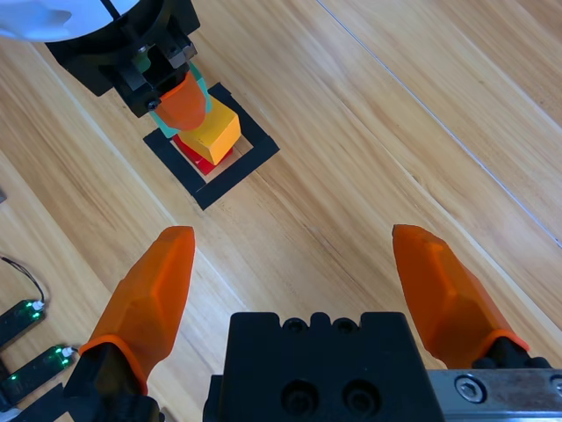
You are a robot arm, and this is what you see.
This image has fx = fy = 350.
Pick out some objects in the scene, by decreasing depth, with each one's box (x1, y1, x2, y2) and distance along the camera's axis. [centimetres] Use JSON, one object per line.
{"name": "red block", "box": [172, 135, 233, 175], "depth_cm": 35.6}
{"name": "yellow block", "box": [178, 97, 241, 164], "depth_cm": 28.1}

